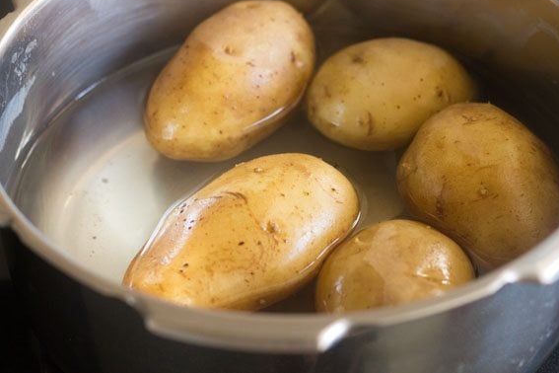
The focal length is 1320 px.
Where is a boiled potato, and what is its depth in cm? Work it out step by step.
Location: (247, 235)
Edges: (125, 284), (352, 187)
Apparent span = √((352 − 125)² + (284 − 187)²) = 247 px
Actual span ≈ 8.8 cm
Depth = focal length × actual span ÷ apparent span = 1320 × 8.8 ÷ 247 = 47.0 cm
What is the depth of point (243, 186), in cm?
48.5
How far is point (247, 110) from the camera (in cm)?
54.9
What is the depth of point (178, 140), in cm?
54.5
